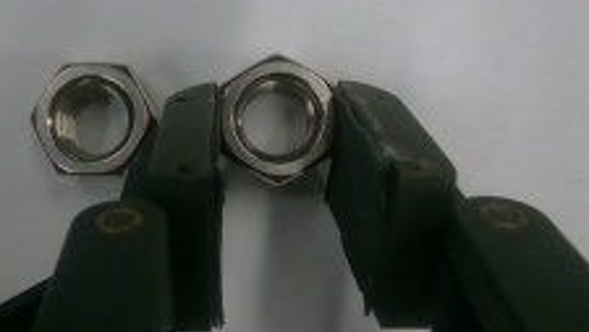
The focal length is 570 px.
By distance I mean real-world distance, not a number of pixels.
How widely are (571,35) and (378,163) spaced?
0.068m

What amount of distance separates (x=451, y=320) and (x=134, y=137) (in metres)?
0.060

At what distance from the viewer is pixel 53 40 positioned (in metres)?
0.110

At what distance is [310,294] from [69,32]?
2.79 inches

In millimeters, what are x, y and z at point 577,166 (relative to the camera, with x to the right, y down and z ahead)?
(55, 0, 117)

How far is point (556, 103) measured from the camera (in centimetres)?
11.7

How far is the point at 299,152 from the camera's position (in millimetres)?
90

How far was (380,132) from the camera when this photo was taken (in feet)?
0.262

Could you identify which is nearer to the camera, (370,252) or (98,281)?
(98,281)

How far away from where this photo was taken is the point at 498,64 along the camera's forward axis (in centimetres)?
11.7

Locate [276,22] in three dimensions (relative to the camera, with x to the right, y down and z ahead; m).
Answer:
(-0.004, -0.029, 0.114)

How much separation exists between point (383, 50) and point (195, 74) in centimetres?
3.8

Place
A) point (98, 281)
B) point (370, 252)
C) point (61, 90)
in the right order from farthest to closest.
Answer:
point (61, 90)
point (370, 252)
point (98, 281)

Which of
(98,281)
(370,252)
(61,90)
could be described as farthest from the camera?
(61,90)

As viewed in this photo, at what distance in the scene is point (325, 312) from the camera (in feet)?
0.363

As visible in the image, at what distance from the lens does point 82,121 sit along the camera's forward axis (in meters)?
0.109

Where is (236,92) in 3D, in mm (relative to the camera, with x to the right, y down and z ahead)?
(-9, -12, 91)

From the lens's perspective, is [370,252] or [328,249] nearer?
[370,252]

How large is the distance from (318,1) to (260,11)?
1.2cm

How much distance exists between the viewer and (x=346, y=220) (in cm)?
8.9

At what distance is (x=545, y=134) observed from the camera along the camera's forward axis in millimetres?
116

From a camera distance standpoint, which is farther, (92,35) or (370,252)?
(92,35)
